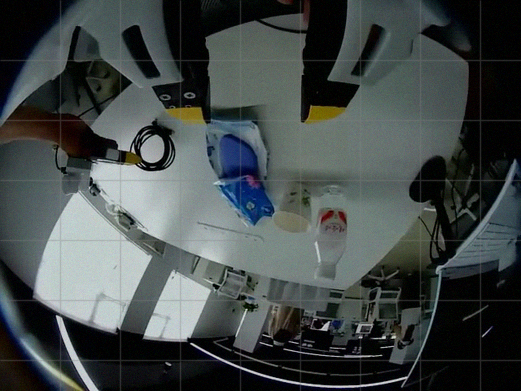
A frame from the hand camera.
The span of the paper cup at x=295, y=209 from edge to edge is 6.0 centimetres.
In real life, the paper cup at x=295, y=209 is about 9.8 centimetres long.
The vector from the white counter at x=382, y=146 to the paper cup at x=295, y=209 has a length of 18.2 centimetres.
